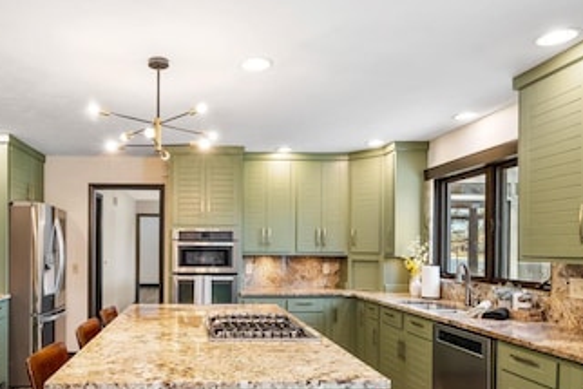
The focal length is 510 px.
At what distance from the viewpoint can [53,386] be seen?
1.51 metres

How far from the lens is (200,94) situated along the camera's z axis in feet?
11.7

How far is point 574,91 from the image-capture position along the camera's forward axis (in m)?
3.04

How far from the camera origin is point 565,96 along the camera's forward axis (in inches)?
122

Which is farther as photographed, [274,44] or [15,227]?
[15,227]

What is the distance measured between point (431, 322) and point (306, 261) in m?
2.28

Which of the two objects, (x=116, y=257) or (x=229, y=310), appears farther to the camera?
(x=116, y=257)

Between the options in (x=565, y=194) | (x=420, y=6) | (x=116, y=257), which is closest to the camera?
(x=420, y=6)

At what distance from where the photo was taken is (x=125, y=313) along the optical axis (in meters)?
3.28

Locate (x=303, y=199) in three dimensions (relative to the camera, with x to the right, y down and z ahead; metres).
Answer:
(0.09, 0.08, 5.70)

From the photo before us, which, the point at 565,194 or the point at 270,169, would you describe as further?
the point at 270,169

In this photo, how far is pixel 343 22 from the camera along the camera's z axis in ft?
8.54

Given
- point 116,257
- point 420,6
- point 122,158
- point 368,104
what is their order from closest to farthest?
point 420,6
point 368,104
point 122,158
point 116,257

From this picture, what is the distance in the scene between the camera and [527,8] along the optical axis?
8.48 ft

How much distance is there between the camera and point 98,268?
5.70 m

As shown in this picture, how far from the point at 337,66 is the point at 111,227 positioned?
6.41 meters

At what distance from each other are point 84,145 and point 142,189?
0.86 metres

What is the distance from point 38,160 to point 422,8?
14.5 feet

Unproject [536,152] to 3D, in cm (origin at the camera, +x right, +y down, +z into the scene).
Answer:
(138, -22, 330)

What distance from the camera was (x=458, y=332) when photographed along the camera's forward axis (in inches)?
134

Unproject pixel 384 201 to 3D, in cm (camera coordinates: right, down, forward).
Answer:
(90, 10, 550)

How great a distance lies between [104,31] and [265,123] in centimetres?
209

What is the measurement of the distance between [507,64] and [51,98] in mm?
2888
